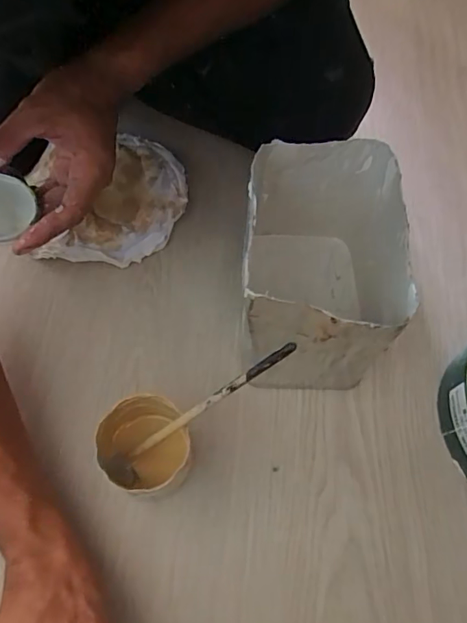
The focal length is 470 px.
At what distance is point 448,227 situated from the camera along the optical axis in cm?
50.8

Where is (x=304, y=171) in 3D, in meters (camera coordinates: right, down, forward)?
(0.060, -0.118, 0.391)

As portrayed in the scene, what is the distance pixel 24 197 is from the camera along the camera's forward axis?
335 millimetres

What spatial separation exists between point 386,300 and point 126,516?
0.257 metres

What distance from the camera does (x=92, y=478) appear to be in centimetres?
36.4

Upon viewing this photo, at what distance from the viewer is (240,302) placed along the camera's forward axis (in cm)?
44.3

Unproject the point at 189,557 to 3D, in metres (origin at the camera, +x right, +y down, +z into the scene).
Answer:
(-0.033, 0.181, 0.342)

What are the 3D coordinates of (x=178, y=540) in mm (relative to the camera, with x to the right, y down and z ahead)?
(-41, 171, 348)

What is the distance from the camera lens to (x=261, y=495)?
36.3 cm

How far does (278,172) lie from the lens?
0.390m

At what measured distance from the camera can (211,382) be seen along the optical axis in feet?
1.330

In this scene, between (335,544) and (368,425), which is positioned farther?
(368,425)

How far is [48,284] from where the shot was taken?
44.0cm

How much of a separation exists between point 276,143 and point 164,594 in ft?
1.121

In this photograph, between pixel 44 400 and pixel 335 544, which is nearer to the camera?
pixel 335 544

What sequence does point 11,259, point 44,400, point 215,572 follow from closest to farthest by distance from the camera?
point 215,572 → point 44,400 → point 11,259

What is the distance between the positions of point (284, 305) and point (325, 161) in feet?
0.486

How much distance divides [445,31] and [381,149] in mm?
448

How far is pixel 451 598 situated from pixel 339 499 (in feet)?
0.328

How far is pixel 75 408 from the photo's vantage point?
0.389m

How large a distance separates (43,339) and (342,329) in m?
0.266

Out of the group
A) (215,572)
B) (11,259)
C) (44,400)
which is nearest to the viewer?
(215,572)

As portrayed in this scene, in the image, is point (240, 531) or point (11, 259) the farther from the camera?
point (11, 259)
